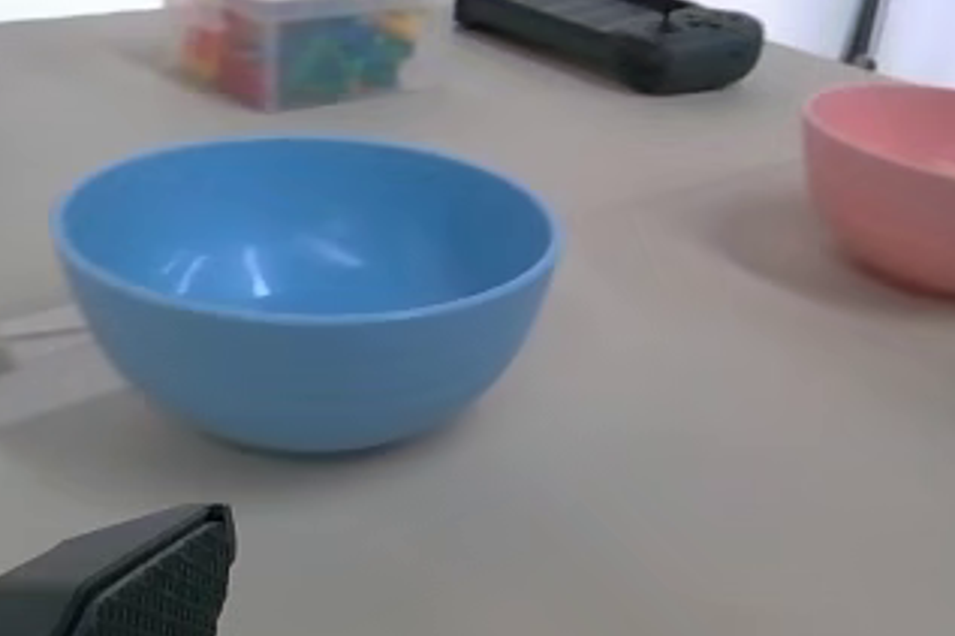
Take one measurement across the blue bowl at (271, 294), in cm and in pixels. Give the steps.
Real span ~ 11.9 cm
Endpoints: (70, 284), (539, 309)
Apparent span = sqrt((539 - 70)**2 + (309 - 284)**2) = 470 px
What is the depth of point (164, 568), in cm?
8.8
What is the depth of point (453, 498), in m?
0.317
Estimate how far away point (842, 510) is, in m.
0.329
